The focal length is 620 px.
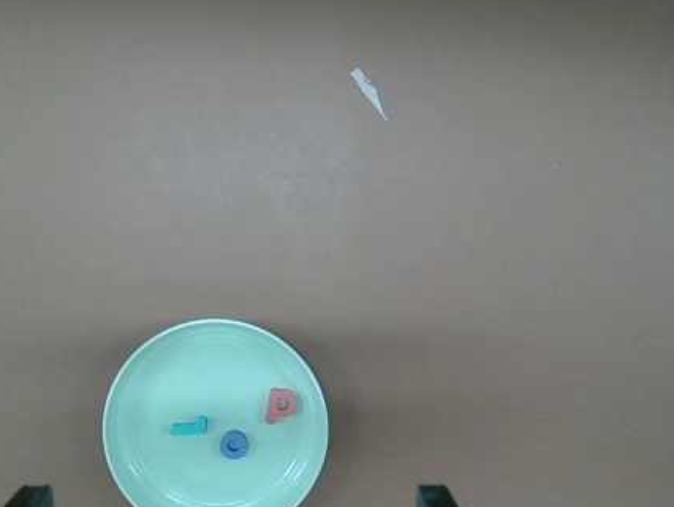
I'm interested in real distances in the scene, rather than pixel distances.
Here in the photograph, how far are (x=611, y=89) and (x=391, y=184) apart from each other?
22.0 centimetres

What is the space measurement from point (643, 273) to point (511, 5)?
0.27 m

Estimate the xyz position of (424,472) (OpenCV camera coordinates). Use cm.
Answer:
(8.0, 20.4, 57.5)

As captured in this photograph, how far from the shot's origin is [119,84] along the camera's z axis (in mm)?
535

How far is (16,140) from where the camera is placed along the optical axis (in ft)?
1.72

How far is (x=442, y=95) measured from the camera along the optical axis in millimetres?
570

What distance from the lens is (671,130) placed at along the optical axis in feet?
1.95

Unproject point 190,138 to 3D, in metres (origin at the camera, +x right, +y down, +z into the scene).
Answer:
(-0.132, -0.103, 0.544)

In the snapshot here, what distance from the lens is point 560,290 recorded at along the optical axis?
0.59m

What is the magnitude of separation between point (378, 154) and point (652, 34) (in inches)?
10.78

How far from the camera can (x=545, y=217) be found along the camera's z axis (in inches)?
22.94

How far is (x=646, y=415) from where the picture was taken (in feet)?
1.96

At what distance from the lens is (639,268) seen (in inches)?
23.39

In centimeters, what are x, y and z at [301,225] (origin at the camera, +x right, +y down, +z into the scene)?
(-3.3, -2.5, 55.7)

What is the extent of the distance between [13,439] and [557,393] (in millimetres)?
505

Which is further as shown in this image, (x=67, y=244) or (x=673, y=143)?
(x=673, y=143)

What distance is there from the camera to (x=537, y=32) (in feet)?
1.90

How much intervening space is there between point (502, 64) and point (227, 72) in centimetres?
24.9

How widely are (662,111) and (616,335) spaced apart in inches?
8.23

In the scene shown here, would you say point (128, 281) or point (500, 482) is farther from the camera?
point (500, 482)
